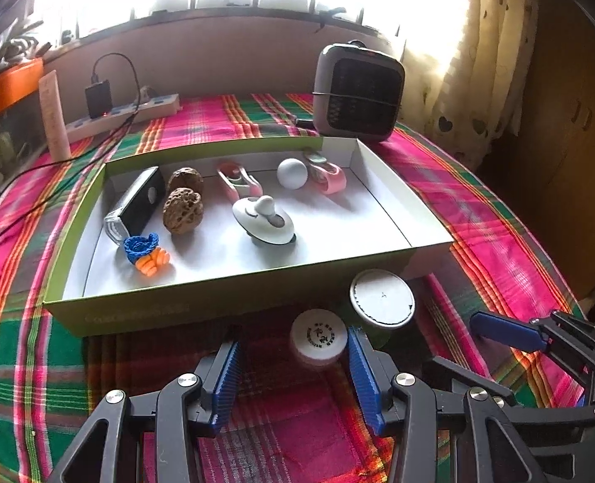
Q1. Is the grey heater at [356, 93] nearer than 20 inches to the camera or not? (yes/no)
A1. Yes.

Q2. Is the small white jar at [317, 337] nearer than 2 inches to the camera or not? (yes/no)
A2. No.

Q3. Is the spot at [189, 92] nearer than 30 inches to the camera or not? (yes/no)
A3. Yes.

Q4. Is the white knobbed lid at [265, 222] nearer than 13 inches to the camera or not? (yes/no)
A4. Yes.

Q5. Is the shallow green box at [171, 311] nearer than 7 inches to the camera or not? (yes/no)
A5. Yes.

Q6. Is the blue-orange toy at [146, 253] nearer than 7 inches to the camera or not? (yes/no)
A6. Yes.

